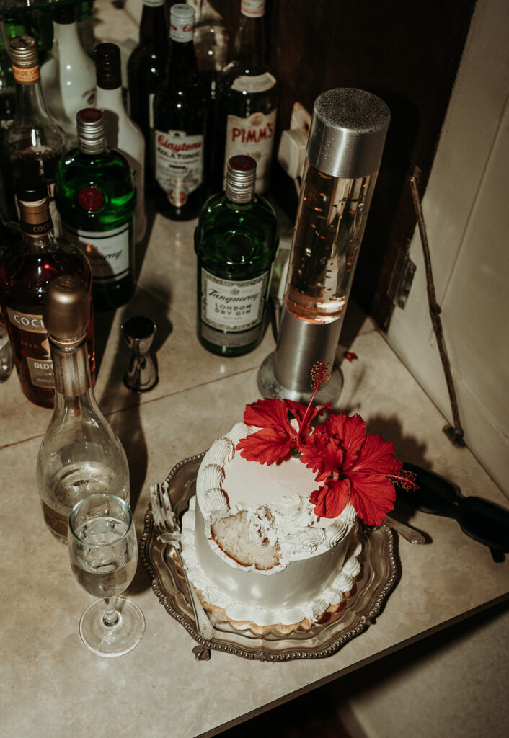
Prompt: What width must the gripper clear to close on the green gin bottle at (98, 210)?
[A] 10.0 cm [B] 19.8 cm
Response: A

Prompt: Can you see whether the green gin bottle at (98, 210) or the cake with exposed sponge at (283, 515) is farther from the camera?
[A] the cake with exposed sponge [B] the green gin bottle
Response: B

Prompt: The silver serving tray at (268, 645) less wide than 10 cm?
[A] Yes [B] No
Response: B

Prompt: How wide is the cake with exposed sponge at (283, 515), so I know how far to open the claw?
[A] 60.9 cm [B] 111.5 cm [C] 18.1 cm [D] 33.2 cm
Response: C

Prompt: how far the bottle with gold cap at (75, 416) from the silver serving tray at (268, 645)
[A] 31.2 cm [B] 68.3 cm [C] 46.2 cm
Response: A

